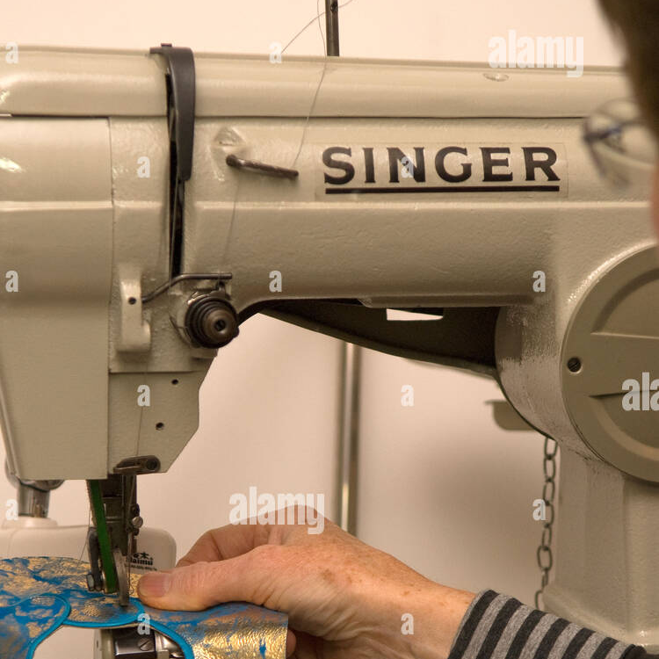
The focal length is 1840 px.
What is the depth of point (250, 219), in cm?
79.8
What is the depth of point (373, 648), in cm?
86.8
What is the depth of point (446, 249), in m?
0.82
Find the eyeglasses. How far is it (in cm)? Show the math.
Pixel: (621, 143)
Endpoints: (605, 104), (637, 185)
Span in pixels = √((637 - 605)² + (185 - 104)²) = 87 px
Physical span ≈ 3.2 cm
Depth = focal length · physical span / span in pixels = 1840 · 3.2 / 87 = 67.7 cm
